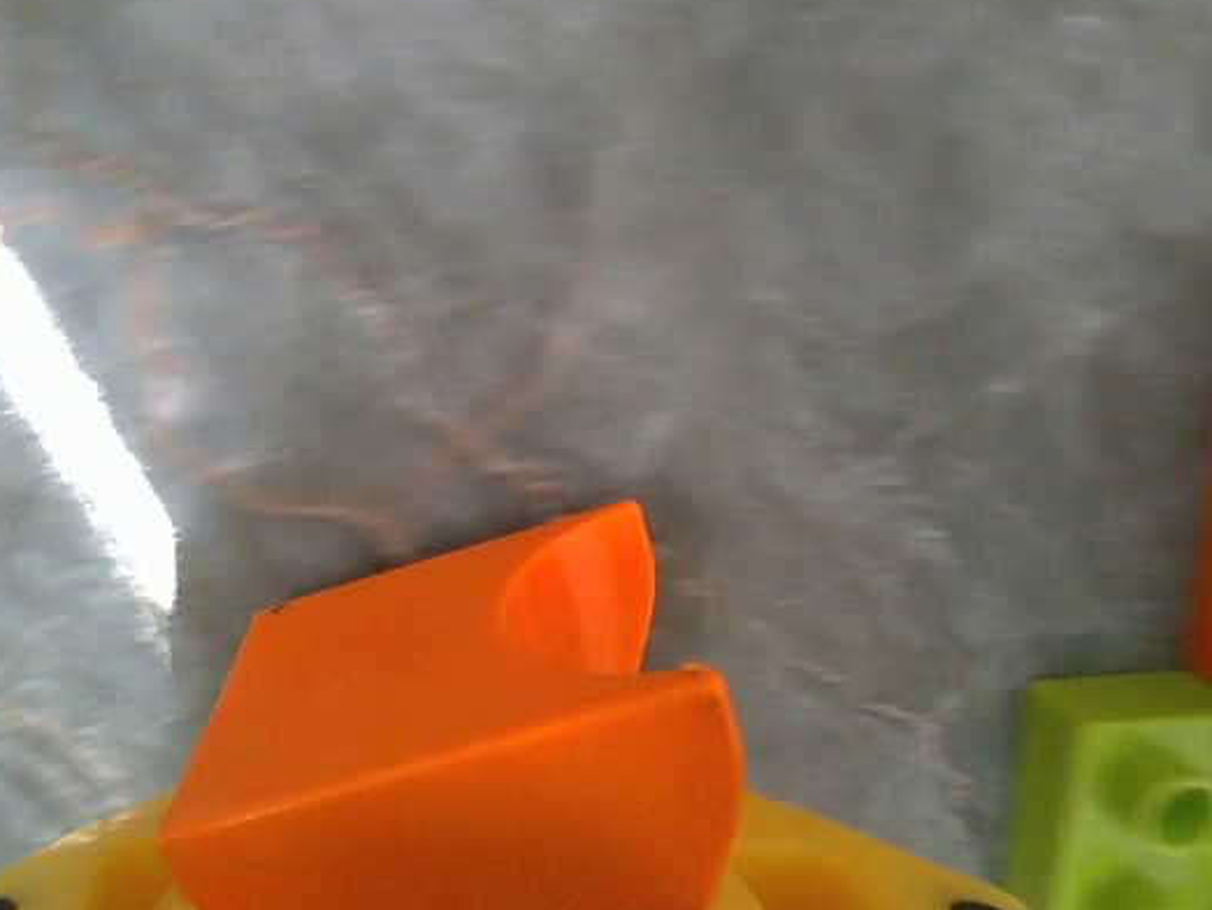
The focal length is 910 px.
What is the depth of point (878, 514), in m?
0.094
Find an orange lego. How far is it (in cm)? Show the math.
Position in the image: (446, 802)
Endpoints: (187, 897), (734, 733)
Size in pixels = √((734 − 187)² + (897 − 733)²) = 571 px
Physical size ≈ 3.8 cm
Distance = focal length × physical size / size in pixels = 910 × 3.8 / 571 = 6.1 cm
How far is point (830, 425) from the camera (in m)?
0.091
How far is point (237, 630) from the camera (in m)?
0.093
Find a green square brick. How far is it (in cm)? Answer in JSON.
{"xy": [1111, 827], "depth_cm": 9.4}
